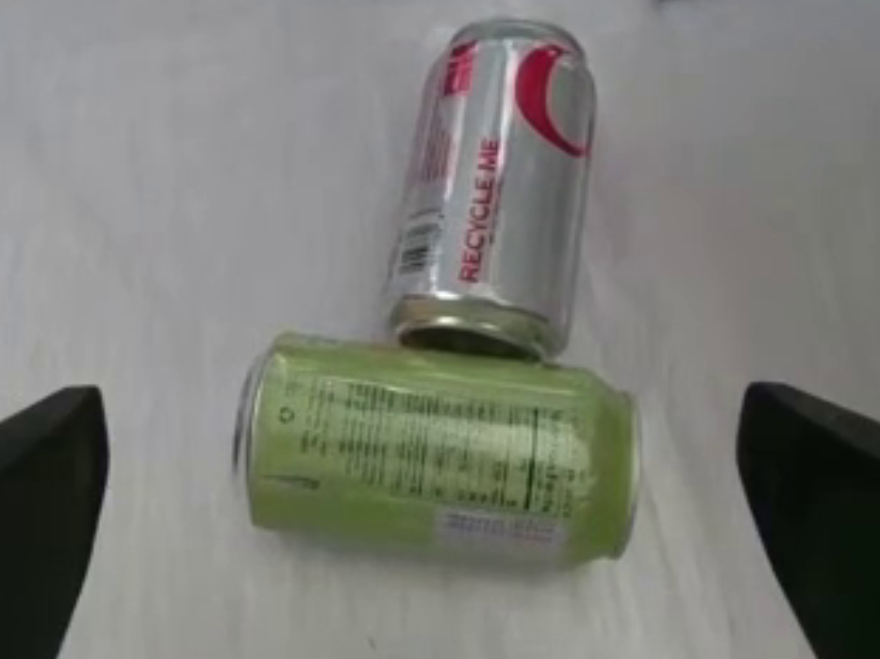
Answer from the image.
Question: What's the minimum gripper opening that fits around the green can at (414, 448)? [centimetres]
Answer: 5.9 centimetres

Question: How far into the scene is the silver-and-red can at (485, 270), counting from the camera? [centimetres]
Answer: 29.5 centimetres

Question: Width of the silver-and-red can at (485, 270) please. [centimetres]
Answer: 6.0 centimetres

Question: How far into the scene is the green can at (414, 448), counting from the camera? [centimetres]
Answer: 27.5 centimetres

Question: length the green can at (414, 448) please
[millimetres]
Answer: 121 millimetres

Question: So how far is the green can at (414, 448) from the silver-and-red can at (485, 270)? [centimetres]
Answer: 6.2 centimetres

